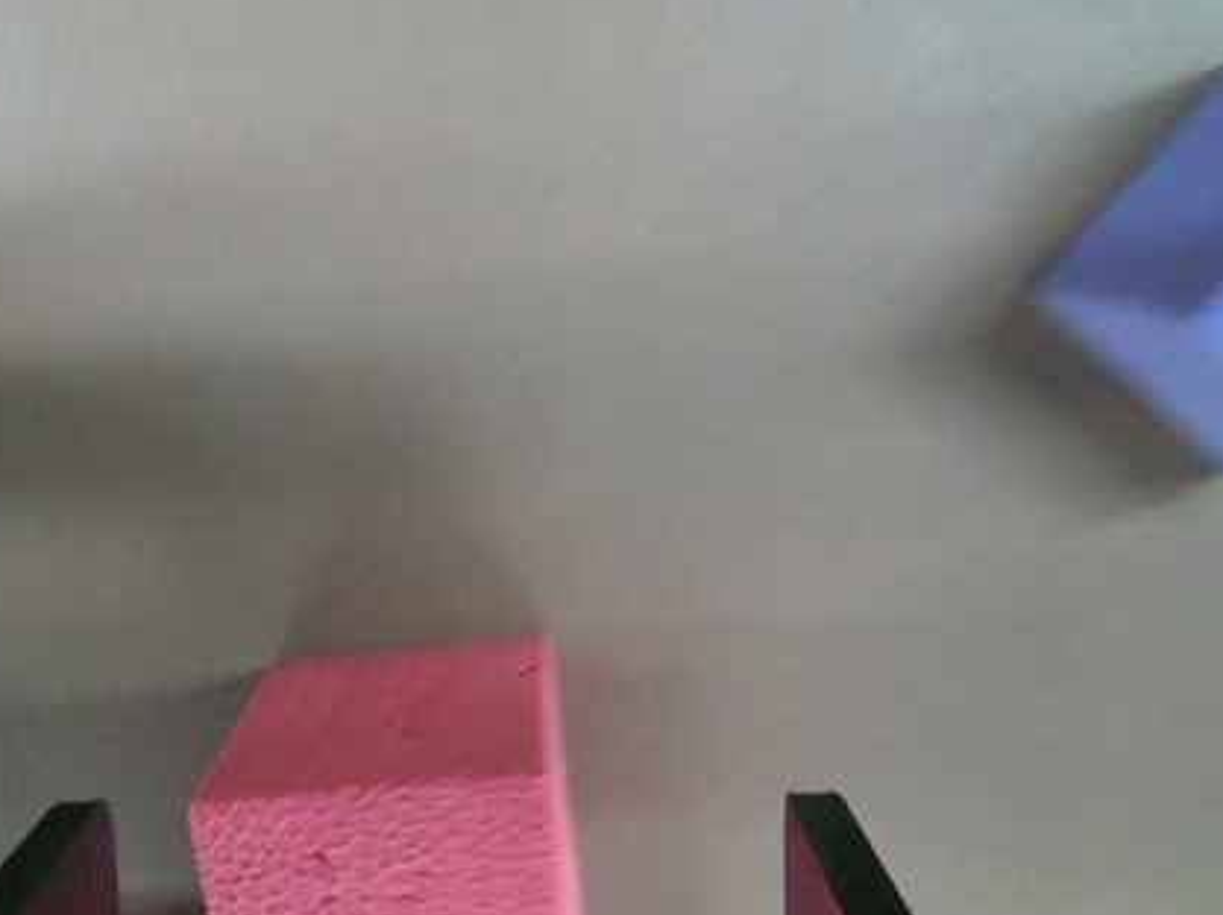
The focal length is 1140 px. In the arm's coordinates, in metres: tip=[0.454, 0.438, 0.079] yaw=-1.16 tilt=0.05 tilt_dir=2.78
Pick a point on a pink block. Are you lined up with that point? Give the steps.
Pink block: at (385, 851)
Going straight down, the gripper lands at: (470, 709)
Error right in the image ≈ -0.013 m
Error up in the image ≈ -0.018 m
Image right, in the arm's axes = (cos(yaw), sin(yaw)) = (cos(-1.16), sin(-1.16)) = (0.399, -0.917)
Image up, in the arm's axes = (-sin(yaw), cos(yaw)) = (0.917, 0.399)
Move = error right * image right + error up * image up = -0.013 * (0.399, -0.917) + (-0.018) * (0.917, 0.399) = (-0.022, 0.005) m
New position = tip + move = (0.454, 0.438) + (-0.022, 0.005) = (0.432, 0.443) m
Length of the move = sqrt((-0.022)^2 + 0.005^2) = 0.023 m
Lined up (within 0.02 m)? 0.023 >= 0.02, so no
